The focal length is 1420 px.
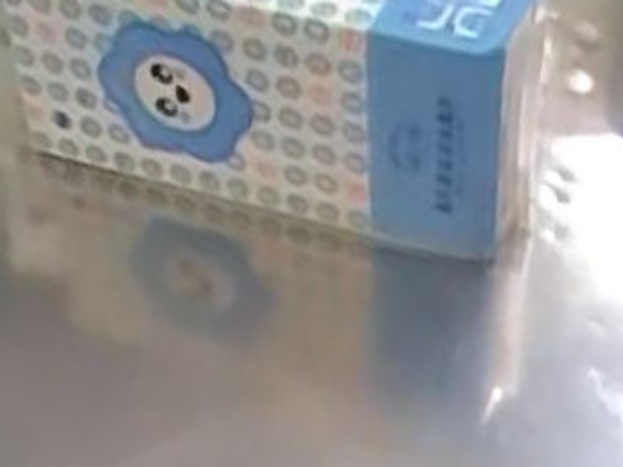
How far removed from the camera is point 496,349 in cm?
92.7

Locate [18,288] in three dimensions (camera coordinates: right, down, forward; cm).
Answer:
(-22.4, 4.2, 110.7)

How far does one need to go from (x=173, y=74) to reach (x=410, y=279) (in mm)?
192

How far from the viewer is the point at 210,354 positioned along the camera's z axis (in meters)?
1.045

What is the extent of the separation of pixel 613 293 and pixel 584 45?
250 millimetres

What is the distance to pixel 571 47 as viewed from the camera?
105.2 centimetres

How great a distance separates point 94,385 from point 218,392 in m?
0.107

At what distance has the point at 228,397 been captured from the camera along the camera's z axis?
1.063 metres

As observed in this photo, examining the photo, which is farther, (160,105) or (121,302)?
(121,302)

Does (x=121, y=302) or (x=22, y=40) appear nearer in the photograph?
(x=22, y=40)

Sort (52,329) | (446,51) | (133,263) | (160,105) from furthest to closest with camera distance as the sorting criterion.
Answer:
(52,329), (133,263), (160,105), (446,51)

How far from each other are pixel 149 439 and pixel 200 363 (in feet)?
0.295

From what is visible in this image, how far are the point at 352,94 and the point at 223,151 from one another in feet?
0.363

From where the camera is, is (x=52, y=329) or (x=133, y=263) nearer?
(x=133, y=263)

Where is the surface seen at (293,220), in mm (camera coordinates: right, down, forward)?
(-11, -9, 902)

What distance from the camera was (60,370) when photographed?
110.9cm

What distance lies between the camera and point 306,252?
0.911 m

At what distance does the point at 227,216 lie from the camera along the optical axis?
3.052 ft

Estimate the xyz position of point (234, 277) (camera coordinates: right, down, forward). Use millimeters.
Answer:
(-51, 29, 954)

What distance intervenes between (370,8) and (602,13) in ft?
1.001

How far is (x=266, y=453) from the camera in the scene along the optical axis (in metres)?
1.066

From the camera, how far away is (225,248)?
0.949 meters

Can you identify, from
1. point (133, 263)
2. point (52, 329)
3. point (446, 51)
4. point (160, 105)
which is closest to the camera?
point (446, 51)
